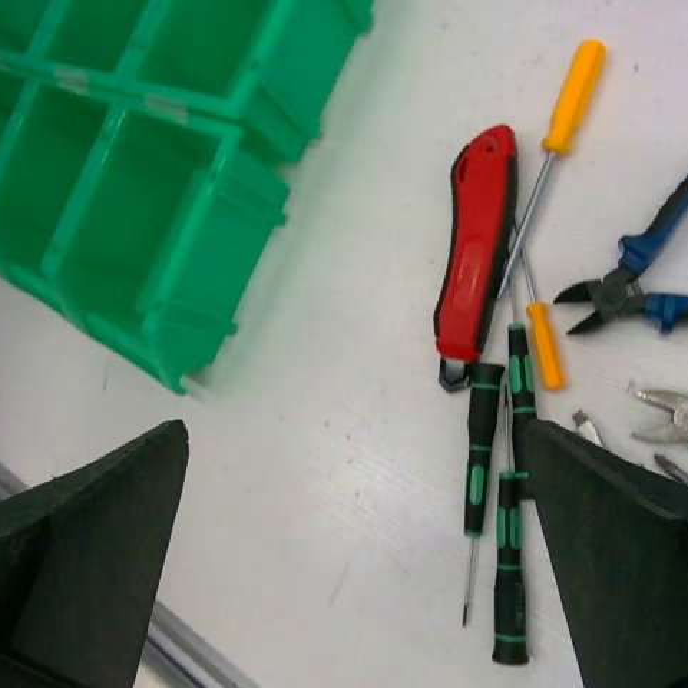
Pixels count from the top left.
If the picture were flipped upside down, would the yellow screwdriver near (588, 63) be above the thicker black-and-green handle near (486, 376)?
no
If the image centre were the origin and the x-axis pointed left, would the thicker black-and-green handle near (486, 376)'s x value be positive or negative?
negative
